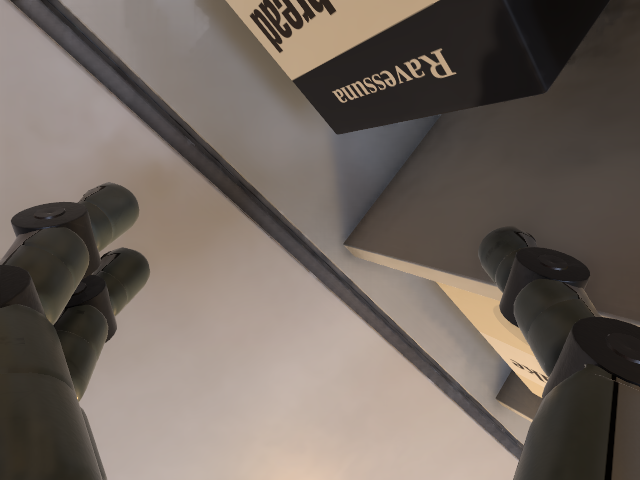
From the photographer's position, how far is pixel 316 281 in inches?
10.57

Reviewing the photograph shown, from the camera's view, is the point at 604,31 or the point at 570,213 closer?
the point at 570,213

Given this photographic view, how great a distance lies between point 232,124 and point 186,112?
0.088ft

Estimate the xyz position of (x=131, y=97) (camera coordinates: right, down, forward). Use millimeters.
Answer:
(-108, -82, 219)

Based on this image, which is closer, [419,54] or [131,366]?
[419,54]

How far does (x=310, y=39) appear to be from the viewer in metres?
0.13

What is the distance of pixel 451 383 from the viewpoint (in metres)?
0.40

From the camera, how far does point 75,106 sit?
7.49 inches

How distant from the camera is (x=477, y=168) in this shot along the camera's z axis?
0.23m

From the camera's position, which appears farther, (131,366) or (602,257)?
(131,366)

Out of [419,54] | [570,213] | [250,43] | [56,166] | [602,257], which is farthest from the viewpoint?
[250,43]

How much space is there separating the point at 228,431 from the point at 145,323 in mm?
105

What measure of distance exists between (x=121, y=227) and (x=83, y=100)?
0.391 ft

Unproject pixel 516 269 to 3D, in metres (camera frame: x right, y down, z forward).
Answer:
(0.055, 0.008, 0.106)

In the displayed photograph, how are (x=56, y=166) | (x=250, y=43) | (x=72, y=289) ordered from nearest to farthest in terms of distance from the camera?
1. (x=72, y=289)
2. (x=56, y=166)
3. (x=250, y=43)

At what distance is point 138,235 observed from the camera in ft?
0.71

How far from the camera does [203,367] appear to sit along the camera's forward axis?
0.833 ft

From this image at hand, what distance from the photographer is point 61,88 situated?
0.611 feet

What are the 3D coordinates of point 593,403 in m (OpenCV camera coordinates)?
(0.045, 0.027, 0.063)

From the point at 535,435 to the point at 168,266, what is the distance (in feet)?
0.68

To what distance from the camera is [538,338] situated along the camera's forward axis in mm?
90

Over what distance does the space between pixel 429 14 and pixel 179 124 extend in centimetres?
17.8

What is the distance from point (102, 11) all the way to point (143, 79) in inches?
1.37
